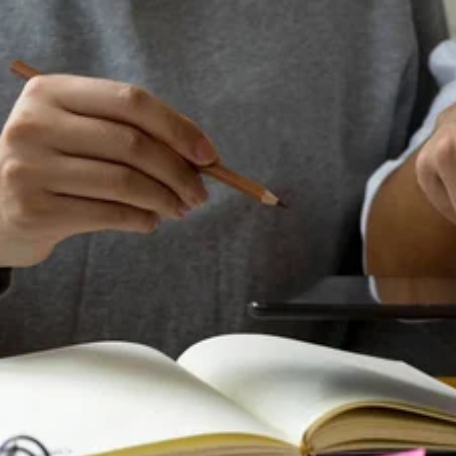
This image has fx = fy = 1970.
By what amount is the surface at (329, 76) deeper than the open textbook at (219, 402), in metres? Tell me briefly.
0.46 meters behind.
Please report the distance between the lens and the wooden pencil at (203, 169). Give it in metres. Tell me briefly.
Around 1.16 meters.
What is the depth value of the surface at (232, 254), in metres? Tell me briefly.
About 1.50 meters.
